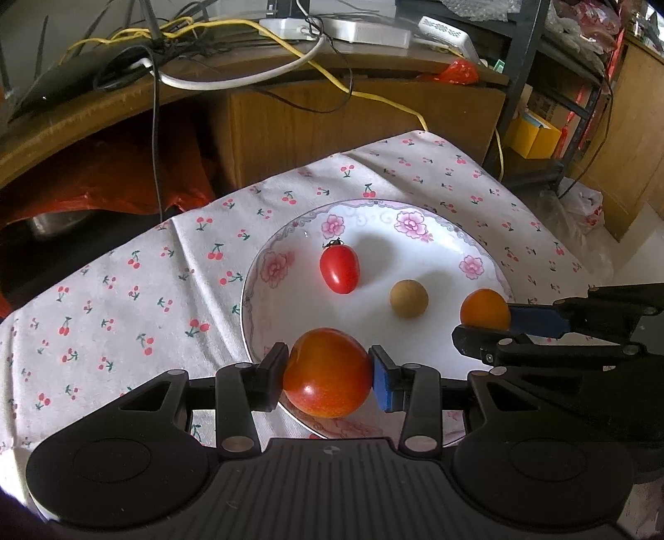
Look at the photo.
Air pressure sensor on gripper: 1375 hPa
Which one is farther, camera-wise: the point at (x=444, y=107) or the tomato located at (x=328, y=370)?
the point at (x=444, y=107)

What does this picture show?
It shows robot grippers handling round, fruit-like objects over a floral plate on a cherry-print cloth.

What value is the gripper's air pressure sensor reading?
The air pressure sensor reads 1375 hPa.

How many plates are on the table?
There is one plate on the table.

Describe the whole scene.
A black gripper holds a round orange-red tomato over a white plate with pink flowers, while another black gripper at the right holds a small orange ball-shaped object. A small red tomato and a small brownish round object are also on the plate, which sits on a white cloth with a cherry print. Behind it are a wooden desk with tangled cables and a dark shelf with a yellow box.

